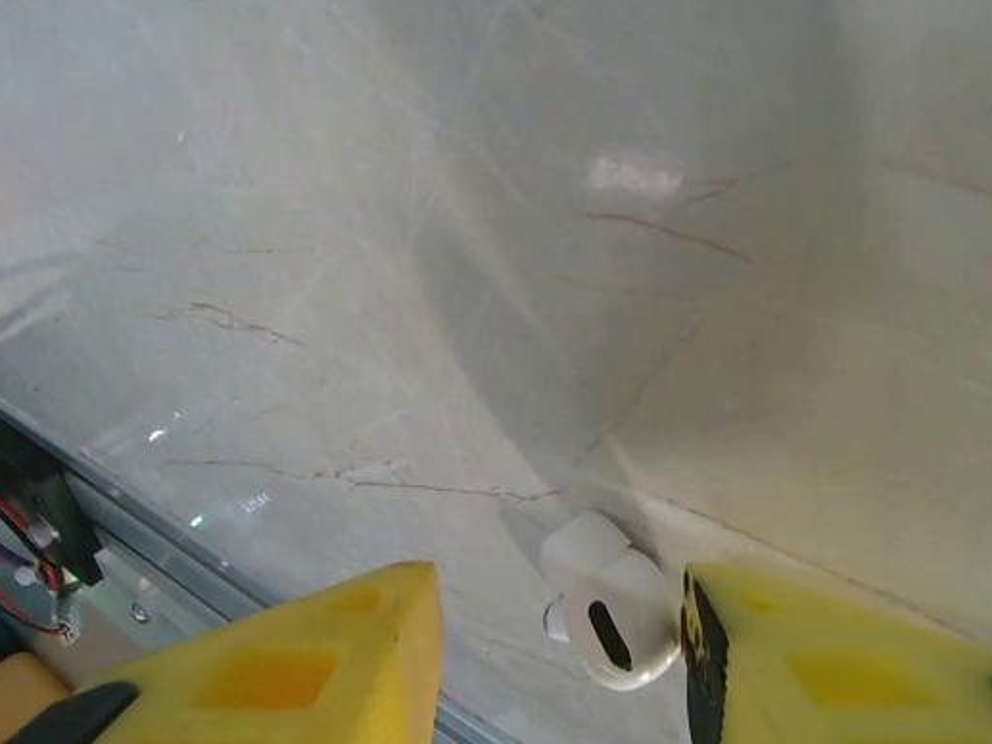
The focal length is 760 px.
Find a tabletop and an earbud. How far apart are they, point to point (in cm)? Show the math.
Tabletop: pixel (519, 142), depth ≈ 8.1 cm
Earbud: pixel (609, 603), depth ≈ 9.9 cm
Gap across the image ≈ 5.7 cm
Depth gap = 9.9 - 8.1 = 1.8 cm
Total distance = sqrt(gap across the image^2 + depth gap^2) = sqrt(5.7^2 + 1.8^2) = 6.0 cm
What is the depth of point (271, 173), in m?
0.109
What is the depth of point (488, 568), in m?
0.131
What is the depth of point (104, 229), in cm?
15.1
